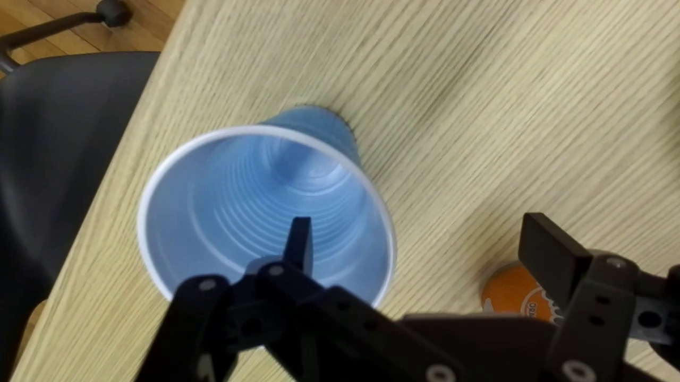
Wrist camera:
Input: Tell me the distance from the camera to the spot at pixel 547,118.
Output: 23.1 centimeters.
Input: Tell me the distance from the camera to the spot at pixel 638,244.
Output: 25.2 centimeters.
Input: Tell me the distance from the camera to the spot at pixel 341,206.
Output: 22.5 centimeters.
Input: Tell me the distance from the camera to the spot at pixel 591,105.
Output: 22.6 centimeters.
Input: Tell me the distance from the camera to the spot at pixel 366,124.
Output: 24.4 centimeters.
